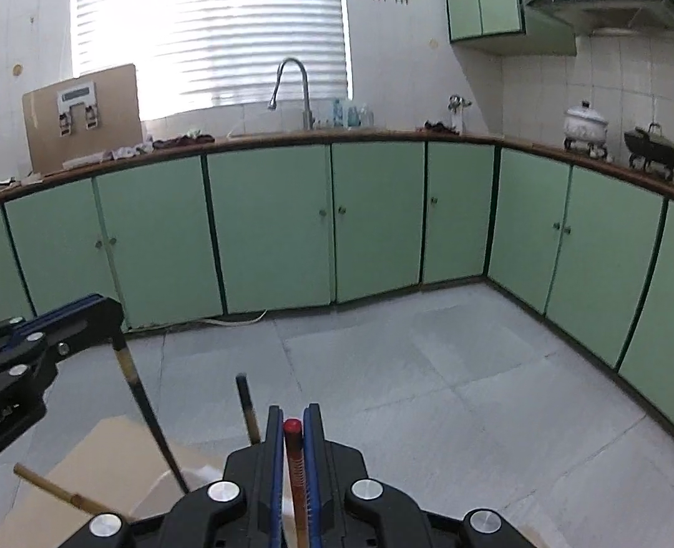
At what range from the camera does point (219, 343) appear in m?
1.502

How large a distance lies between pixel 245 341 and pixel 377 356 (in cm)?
53.8

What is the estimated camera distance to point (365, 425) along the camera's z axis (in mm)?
1099

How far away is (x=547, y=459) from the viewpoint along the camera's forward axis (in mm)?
929

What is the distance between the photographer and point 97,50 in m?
1.416

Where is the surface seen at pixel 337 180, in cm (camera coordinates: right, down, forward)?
(0.9, -37.9, 151.8)

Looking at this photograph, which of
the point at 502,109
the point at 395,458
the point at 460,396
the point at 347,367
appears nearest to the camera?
the point at 395,458

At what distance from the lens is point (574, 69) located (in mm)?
1635

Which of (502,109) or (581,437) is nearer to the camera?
(581,437)

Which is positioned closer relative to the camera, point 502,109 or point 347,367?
point 347,367

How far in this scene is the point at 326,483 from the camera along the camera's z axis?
0.267 feet

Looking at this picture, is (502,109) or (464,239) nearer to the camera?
(464,239)

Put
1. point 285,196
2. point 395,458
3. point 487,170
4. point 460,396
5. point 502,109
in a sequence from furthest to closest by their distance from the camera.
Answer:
point 502,109 > point 487,170 > point 285,196 > point 460,396 > point 395,458

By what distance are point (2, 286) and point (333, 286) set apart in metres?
1.505

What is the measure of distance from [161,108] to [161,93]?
0.084 metres

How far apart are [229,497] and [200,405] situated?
122.8 cm

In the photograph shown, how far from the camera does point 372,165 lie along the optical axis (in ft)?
5.086

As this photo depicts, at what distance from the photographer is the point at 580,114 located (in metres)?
1.391

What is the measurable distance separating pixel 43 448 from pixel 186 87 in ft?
5.666

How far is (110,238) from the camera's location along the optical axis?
131.5 cm

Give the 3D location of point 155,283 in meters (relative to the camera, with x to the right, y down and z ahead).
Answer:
(-0.738, 0.025, 1.447)

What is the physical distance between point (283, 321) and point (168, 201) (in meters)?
0.711

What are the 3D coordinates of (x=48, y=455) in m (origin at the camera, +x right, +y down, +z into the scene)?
(-0.912, 0.562, 0.860)
